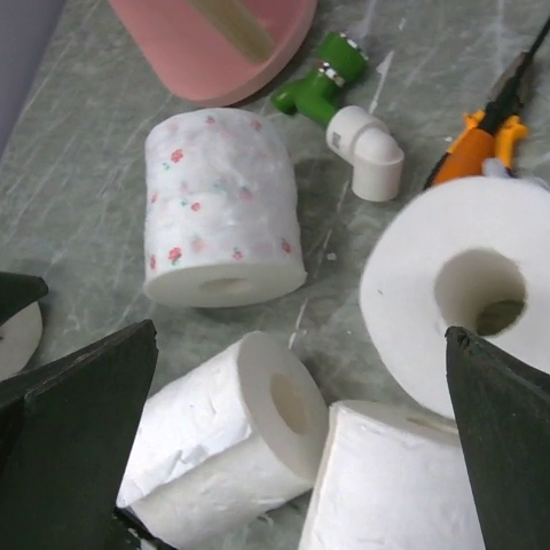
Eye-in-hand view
If the arm must approach the rose-dotted paper towel roll near 224,262 from the side without crossing over the plain embossed roll near 393,503 in the image, should it come from the right or left?
=> left
Someone meant to say 'the left one' of the plain embossed roll near 393,503 and the rose-dotted paper towel roll near 224,262, as the camera sees them, but said 'the right one' by mistake. Which did they intend, the rose-dotted paper towel roll near 224,262 or the plain embossed roll near 393,503?
=> the rose-dotted paper towel roll
